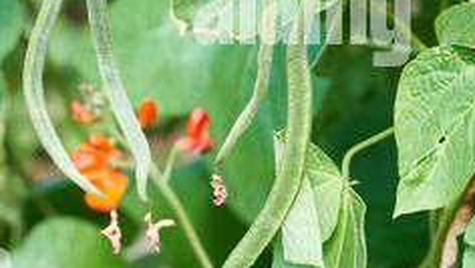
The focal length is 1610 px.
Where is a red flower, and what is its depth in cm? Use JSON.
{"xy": [101, 172], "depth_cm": 77.1}
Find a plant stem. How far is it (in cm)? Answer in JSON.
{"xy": [198, 248], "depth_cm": 78.2}
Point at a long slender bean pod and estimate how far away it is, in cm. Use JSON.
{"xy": [284, 172], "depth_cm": 60.4}
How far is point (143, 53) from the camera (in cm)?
88.4
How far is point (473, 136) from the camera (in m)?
0.619
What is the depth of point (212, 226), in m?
0.950
